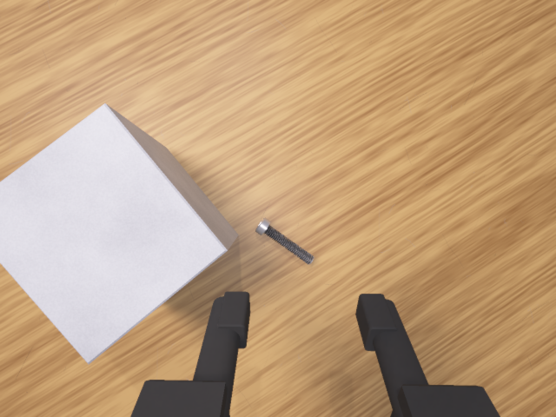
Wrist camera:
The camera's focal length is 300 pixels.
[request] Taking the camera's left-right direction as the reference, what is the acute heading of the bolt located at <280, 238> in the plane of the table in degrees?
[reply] 36
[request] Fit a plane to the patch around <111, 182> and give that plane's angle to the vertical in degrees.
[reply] 90
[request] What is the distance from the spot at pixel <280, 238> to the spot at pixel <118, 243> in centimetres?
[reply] 11
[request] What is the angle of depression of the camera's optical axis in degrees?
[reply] 86
